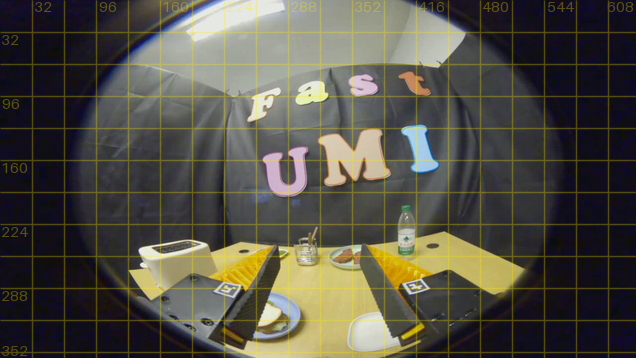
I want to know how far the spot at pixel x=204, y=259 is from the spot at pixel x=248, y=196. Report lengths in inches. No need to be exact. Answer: 28 in
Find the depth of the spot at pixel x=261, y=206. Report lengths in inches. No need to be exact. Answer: 39 in
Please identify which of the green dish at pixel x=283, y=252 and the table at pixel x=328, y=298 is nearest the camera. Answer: the table
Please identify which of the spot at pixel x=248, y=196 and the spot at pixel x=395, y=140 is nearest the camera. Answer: the spot at pixel x=395, y=140
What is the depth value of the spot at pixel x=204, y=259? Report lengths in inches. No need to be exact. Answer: 13 in
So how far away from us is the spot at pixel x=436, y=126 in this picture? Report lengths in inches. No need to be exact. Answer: 30 in
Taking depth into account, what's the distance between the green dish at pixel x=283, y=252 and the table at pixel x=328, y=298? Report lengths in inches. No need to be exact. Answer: 17 in
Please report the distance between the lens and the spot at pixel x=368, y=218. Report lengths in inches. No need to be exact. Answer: 32 in
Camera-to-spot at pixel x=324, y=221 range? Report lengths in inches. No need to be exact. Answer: 34 in
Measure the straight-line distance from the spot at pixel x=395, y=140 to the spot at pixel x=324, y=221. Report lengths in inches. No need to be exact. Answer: 26 in
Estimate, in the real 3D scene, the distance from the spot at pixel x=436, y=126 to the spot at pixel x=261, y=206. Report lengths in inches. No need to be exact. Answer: 49 in
